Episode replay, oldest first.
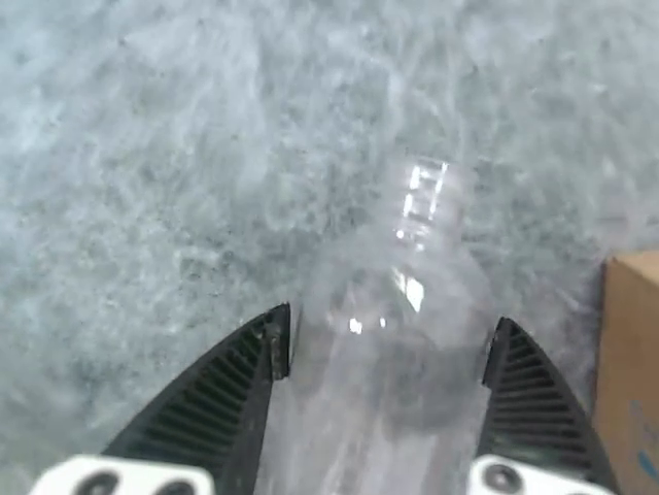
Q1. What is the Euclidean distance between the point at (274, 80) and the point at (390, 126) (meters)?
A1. 0.030

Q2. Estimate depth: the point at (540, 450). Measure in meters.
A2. 0.082

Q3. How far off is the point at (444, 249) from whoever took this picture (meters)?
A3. 0.125

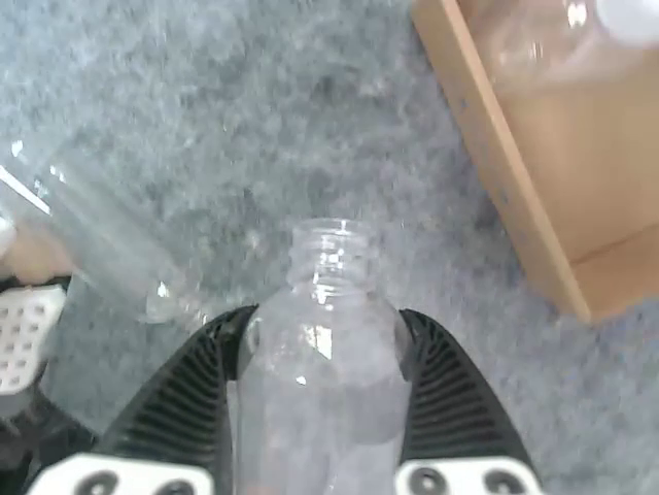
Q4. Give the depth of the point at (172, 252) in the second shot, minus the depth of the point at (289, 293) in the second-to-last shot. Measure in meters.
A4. 0.112

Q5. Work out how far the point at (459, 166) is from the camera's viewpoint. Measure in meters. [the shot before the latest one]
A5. 0.119

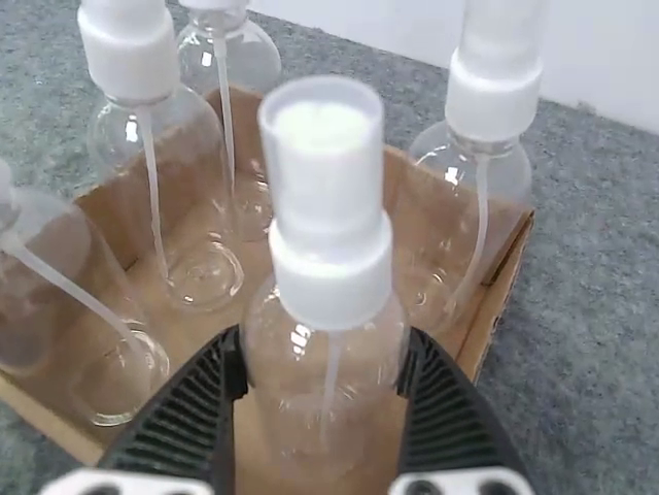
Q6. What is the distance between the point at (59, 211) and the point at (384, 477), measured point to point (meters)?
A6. 0.140

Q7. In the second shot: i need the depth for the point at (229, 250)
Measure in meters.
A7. 0.239

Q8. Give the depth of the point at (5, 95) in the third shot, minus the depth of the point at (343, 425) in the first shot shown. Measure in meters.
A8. 0.157

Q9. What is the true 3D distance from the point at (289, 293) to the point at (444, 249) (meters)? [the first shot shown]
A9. 0.044

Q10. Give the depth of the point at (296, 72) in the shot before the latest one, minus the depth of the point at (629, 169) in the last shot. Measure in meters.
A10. -0.073

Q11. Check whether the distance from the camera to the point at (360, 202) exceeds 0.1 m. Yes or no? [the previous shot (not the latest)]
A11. Yes

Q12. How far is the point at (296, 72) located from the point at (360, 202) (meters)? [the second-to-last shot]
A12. 0.070

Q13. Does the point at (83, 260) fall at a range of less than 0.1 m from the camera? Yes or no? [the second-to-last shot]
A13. No

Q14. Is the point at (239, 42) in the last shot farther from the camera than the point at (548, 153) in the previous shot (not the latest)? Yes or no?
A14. No

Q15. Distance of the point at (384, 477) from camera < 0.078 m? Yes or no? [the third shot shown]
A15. No

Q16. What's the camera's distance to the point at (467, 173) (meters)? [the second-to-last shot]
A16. 0.235

